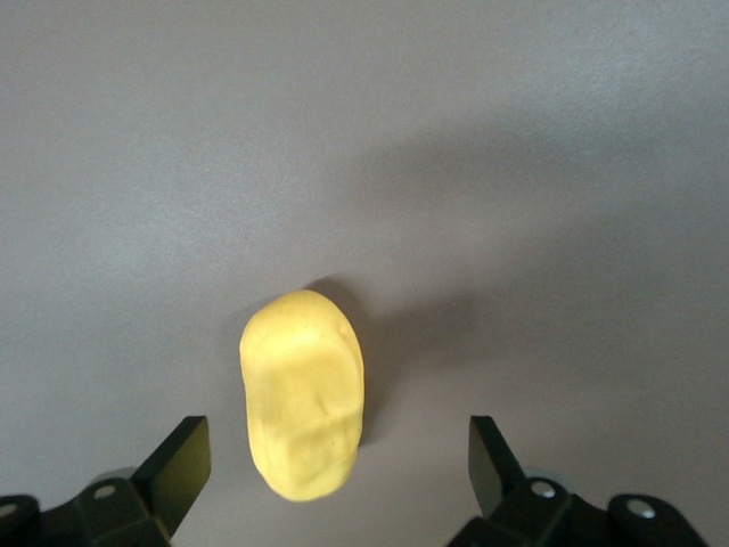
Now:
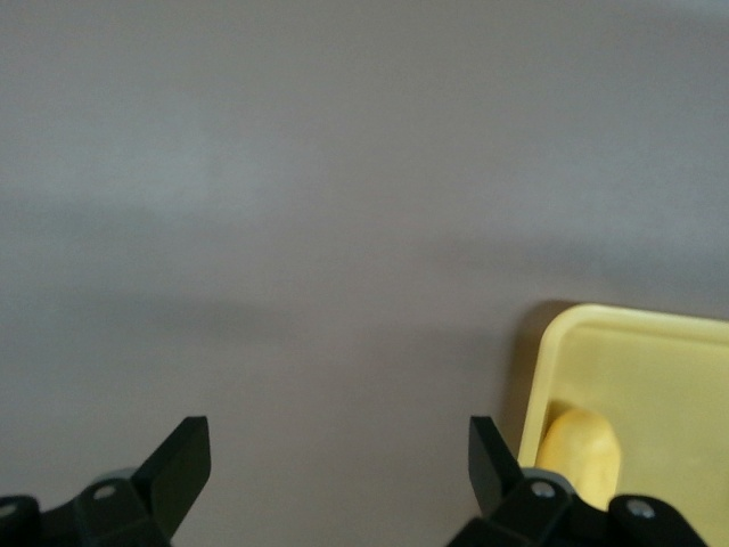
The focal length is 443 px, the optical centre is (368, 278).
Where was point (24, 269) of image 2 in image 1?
[118, 303]
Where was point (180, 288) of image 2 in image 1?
[394, 215]
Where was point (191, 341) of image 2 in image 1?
[450, 299]
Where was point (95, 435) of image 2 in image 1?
[345, 525]
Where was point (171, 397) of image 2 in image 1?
[449, 410]
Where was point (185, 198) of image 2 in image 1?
[340, 46]
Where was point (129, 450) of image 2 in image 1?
[411, 526]
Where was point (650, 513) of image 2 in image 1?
on the gripper
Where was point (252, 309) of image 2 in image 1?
[539, 193]
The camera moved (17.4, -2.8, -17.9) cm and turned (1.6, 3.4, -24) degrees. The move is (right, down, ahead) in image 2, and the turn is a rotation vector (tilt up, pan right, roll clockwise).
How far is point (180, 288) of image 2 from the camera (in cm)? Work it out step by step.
Same point in image 1: (394, 215)
Lens distortion: small
With the camera's turn undone = (394, 215) rotated by (-1.6, -3.4, 24) degrees = (389, 238)
Disparity in x = 389 − 180 = 209 px
Pixels from centre = 389 − 368 = 21 px
Depth = (focal length × move right − pixels from centre × move ahead) / disparity = (443 × 17.4 − 21 × (-17.9)) / 209 = (7708.2 − (-375.9)) / 209 = 8084.1 / 209 = 38.7 cm
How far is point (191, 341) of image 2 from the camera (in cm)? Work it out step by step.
Same point in image 1: (450, 299)
Lens distortion: small
With the camera's turn undone = (450, 299) rotated by (-1.6, -3.4, 24) degrees = (406, 337)
Disparity in x = 406 − 191 = 215 px
Pixels from centre = 406 − 368 = 38 px
Depth = (focal length × move right − pixels from centre × move ahead) / disparity = (443 × 17.4 − 38 × (-17.9)) / 215 = (7708.2 − (-680.2)) / 215 = 8388.4 / 215 = 39.0 cm
